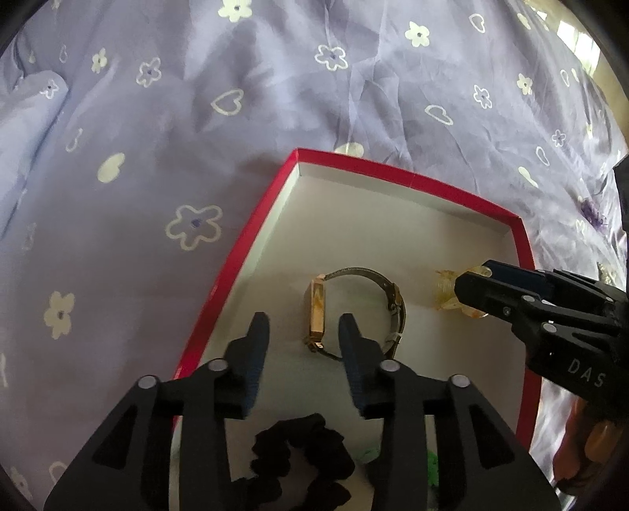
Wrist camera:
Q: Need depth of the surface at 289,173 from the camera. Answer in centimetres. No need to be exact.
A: 18 cm
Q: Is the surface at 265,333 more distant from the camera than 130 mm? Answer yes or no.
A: no
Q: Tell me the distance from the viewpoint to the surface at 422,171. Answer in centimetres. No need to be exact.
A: 20 cm
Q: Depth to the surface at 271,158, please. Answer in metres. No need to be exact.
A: 0.19 m
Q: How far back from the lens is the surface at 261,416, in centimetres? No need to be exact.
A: 11 cm
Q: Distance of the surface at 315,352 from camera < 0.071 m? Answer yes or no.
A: no
